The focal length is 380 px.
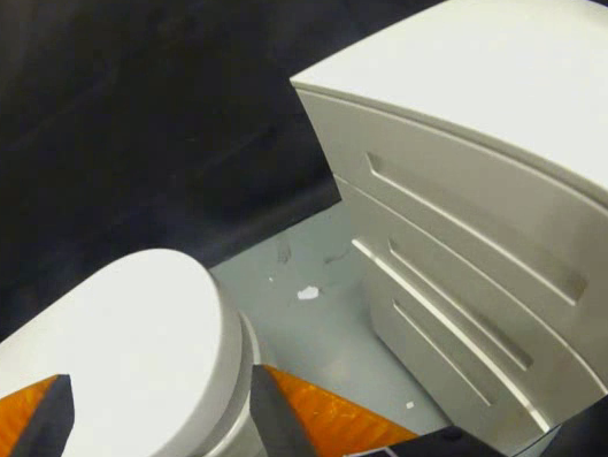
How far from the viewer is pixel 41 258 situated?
930mm

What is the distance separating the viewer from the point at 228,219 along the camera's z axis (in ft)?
3.747

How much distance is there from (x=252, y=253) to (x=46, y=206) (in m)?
0.622

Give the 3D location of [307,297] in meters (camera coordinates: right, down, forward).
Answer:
(0.015, 0.197, 0.949)

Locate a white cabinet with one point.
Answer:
(506, 261)

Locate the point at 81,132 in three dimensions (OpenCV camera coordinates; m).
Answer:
(-0.531, -0.281, 0.782)

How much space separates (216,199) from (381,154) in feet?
2.701

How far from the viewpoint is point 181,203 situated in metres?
1.036

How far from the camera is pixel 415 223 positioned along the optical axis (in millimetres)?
357

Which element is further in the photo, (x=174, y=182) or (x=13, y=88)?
(x=174, y=182)

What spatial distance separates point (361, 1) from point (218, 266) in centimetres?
100.8

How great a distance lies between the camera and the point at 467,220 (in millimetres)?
271

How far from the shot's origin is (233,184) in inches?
42.40

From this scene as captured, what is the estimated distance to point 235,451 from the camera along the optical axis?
33.2 centimetres

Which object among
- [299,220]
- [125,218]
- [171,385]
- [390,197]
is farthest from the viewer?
[299,220]

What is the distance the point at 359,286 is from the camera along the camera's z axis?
93.7 cm

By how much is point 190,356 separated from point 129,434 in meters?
0.105

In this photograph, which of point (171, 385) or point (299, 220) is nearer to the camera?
point (171, 385)
